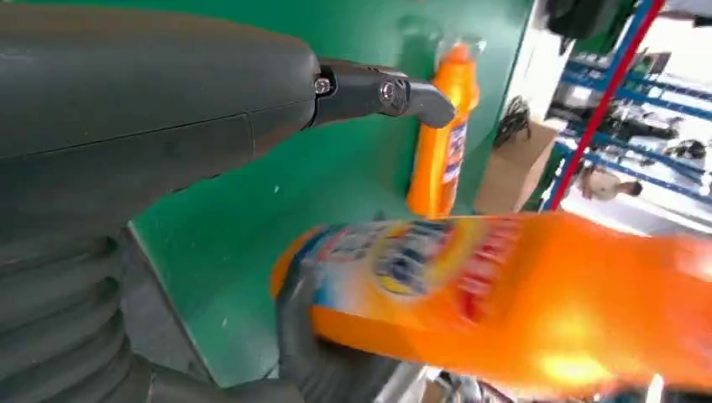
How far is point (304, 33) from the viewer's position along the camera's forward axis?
32.2 centimetres

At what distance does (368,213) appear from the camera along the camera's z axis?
0.568m

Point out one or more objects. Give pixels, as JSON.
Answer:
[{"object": "held bottle", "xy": [504, 295]}]
